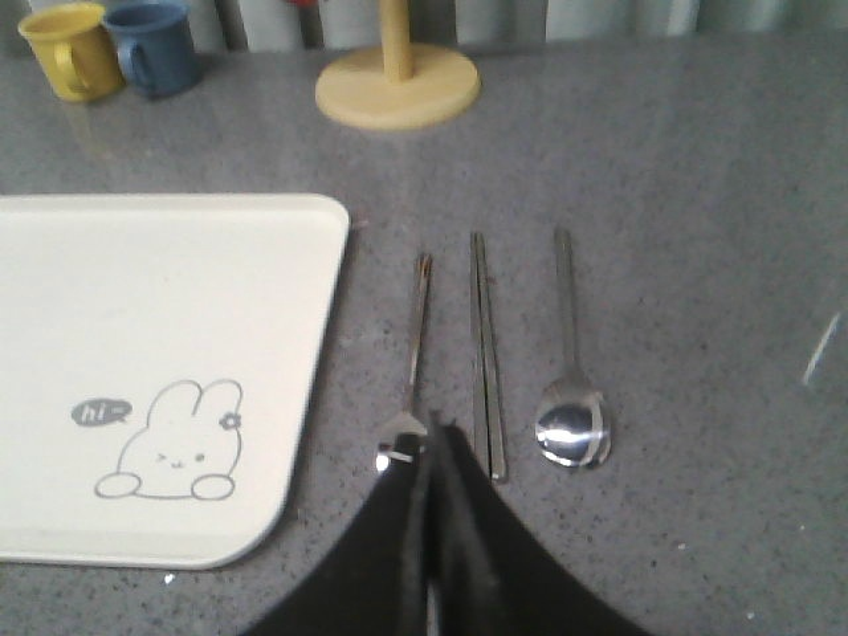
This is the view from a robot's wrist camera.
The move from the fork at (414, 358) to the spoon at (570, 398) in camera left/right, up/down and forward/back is 8 centimeters to the right, 2 centimeters down and 2 centimeters back.
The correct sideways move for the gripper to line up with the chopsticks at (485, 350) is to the right.
